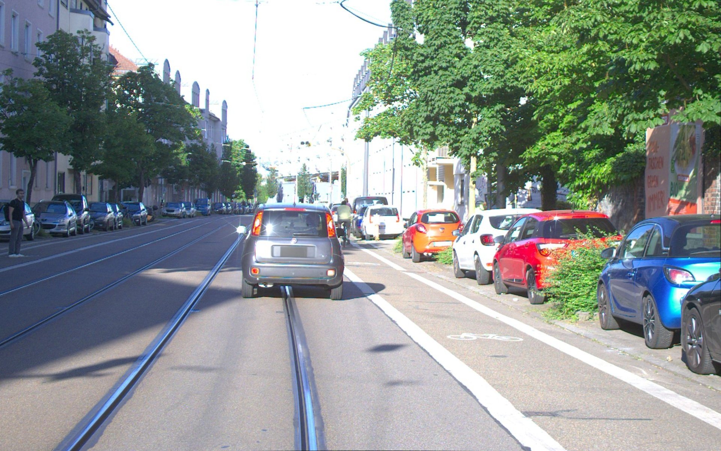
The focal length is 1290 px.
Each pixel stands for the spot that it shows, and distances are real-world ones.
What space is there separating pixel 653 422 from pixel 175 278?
16.2 metres

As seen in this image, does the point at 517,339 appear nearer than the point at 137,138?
Yes

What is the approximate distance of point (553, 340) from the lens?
15.3 metres

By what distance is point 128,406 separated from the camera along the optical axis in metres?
9.54

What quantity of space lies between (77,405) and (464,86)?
77.0ft

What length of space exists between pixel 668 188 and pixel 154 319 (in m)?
13.5

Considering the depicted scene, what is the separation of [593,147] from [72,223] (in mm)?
26650

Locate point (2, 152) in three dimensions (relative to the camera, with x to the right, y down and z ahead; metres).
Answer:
(-15.31, -2.95, 55.40)

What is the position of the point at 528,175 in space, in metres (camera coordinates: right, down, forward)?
(5.62, -1.50, 42.53)

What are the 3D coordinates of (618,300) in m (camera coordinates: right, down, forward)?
(3.31, 1.01, 16.37)

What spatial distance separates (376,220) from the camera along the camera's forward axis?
54462 mm

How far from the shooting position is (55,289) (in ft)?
68.8

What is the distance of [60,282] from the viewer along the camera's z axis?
2295 cm

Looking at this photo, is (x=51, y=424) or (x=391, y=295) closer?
(x=51, y=424)

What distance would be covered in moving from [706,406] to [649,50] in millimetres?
10745

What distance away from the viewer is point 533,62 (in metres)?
28.8

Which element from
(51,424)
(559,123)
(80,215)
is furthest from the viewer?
(80,215)

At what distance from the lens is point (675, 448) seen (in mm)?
8393

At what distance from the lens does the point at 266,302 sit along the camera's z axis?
19272mm

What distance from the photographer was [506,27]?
31.8 metres

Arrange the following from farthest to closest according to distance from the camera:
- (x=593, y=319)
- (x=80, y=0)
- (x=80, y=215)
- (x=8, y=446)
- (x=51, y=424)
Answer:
(x=80, y=0)
(x=80, y=215)
(x=593, y=319)
(x=51, y=424)
(x=8, y=446)

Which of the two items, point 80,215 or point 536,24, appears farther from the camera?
point 80,215

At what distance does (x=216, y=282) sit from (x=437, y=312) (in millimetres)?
6450
